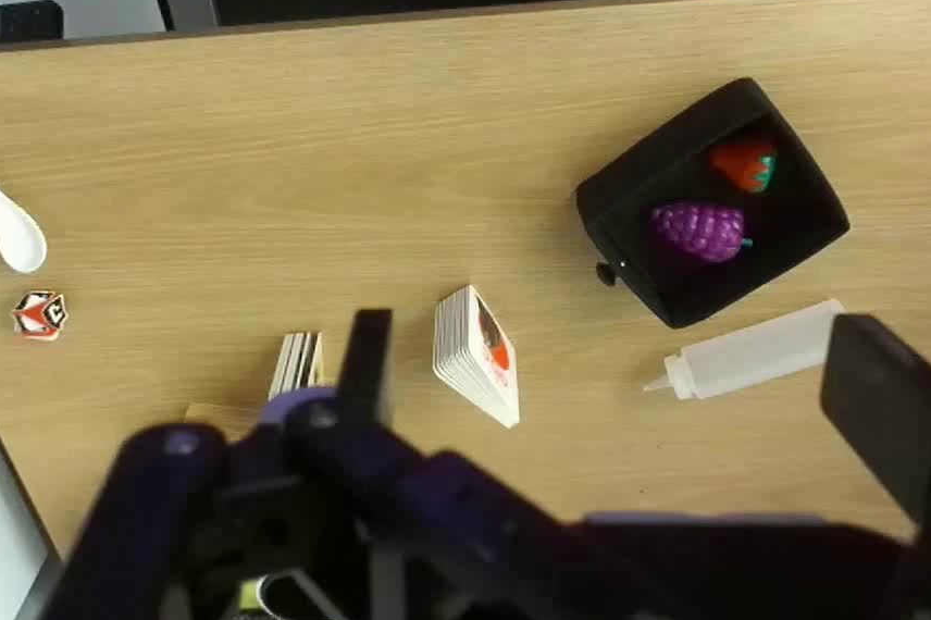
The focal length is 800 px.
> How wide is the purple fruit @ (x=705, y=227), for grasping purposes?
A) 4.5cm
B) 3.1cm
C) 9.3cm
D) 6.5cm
A
